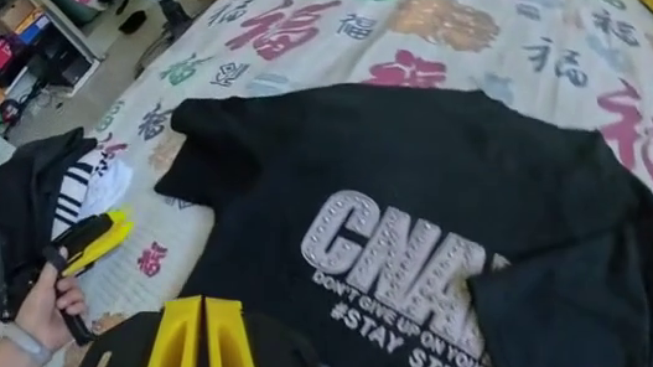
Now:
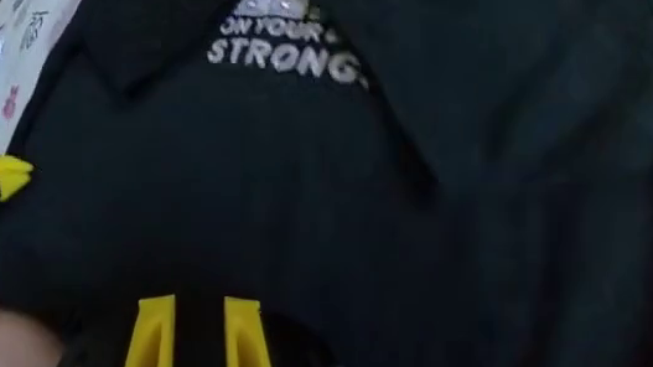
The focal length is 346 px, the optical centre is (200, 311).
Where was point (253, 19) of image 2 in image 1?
[446, 343]
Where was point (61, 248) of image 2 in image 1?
out of view
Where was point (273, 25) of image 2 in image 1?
[459, 357]
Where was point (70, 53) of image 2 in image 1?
[254, 265]
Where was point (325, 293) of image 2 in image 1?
out of view
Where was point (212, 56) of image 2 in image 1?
[412, 362]
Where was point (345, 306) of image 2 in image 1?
out of view
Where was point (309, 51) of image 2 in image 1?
out of view
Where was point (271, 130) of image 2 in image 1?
out of view
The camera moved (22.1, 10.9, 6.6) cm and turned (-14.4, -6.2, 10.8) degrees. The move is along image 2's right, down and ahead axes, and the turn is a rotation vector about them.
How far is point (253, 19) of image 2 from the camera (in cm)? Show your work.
Match in image 1: (446, 343)
Lens distortion: too large to triangulate
Estimated depth ≈ 18.0 cm
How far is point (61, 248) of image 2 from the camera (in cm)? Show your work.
Match in image 1: out of view, so can't triangulate
Estimated depth ≈ 29.7 cm
